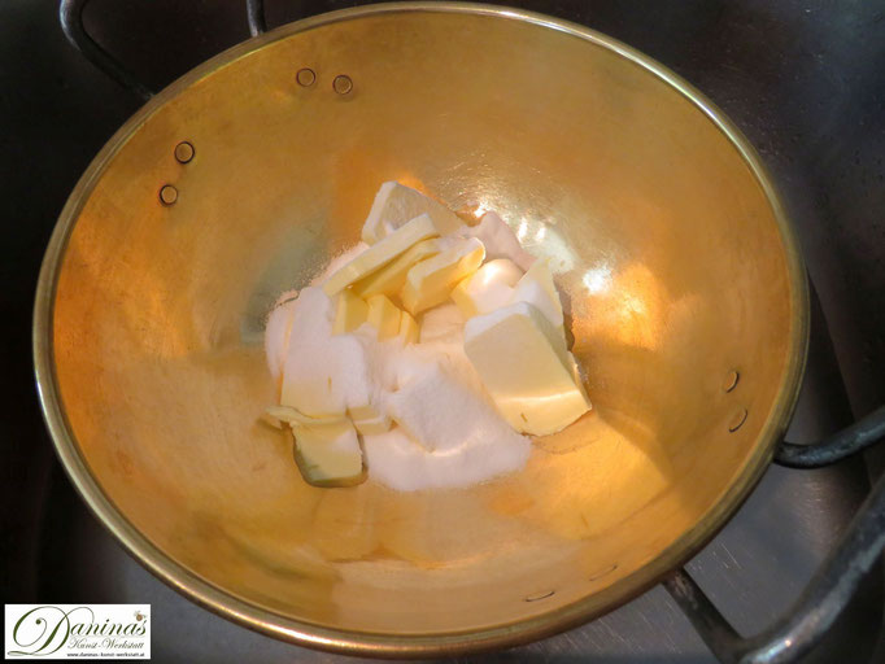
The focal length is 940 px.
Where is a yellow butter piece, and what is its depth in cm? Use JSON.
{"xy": [526, 368], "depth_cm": 34.9}
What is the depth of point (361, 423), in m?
0.361
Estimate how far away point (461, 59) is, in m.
0.397
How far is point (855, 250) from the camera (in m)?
0.393
